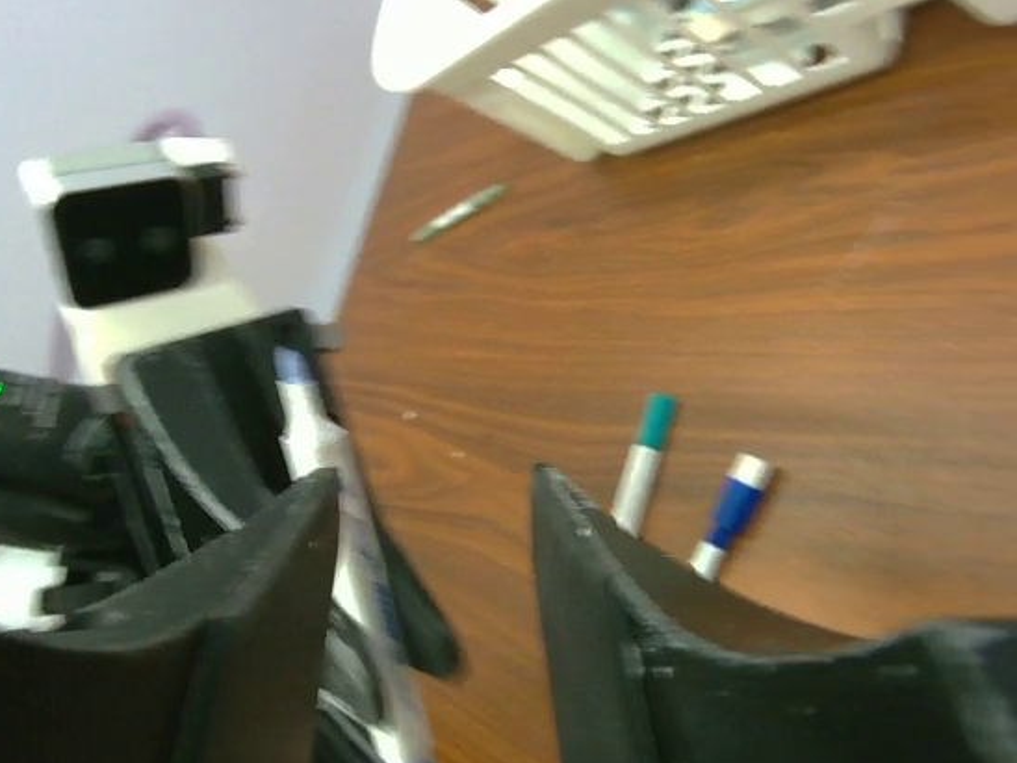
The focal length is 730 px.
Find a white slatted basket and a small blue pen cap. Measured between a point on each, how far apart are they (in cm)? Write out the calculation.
White slatted basket: pixel (631, 45), depth ≈ 36.7 cm
Small blue pen cap: pixel (659, 403), depth ≈ 39.4 cm
Offset across the image ≈ 18.3 cm
Depth offset = 39.4 - 36.7 = 2.7 cm
Straight-line distance = √(offset across the image² + depth offset²) = √(18.3² + 2.7²) = 18.5 cm
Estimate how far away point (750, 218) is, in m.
0.39
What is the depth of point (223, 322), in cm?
23.7
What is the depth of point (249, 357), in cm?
22.4
